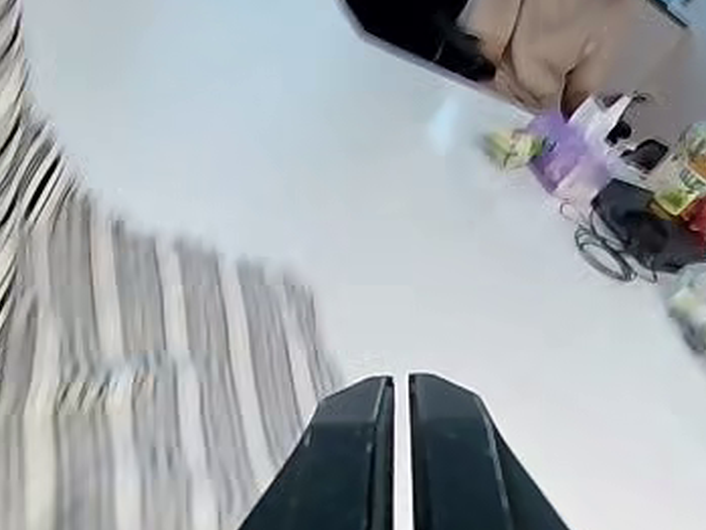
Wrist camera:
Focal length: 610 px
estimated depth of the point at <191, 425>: 32.8 centimeters.
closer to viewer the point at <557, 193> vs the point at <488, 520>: The point at <488, 520>.
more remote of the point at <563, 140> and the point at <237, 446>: The point at <563, 140>.
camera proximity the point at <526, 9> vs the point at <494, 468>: The point at <494, 468>.
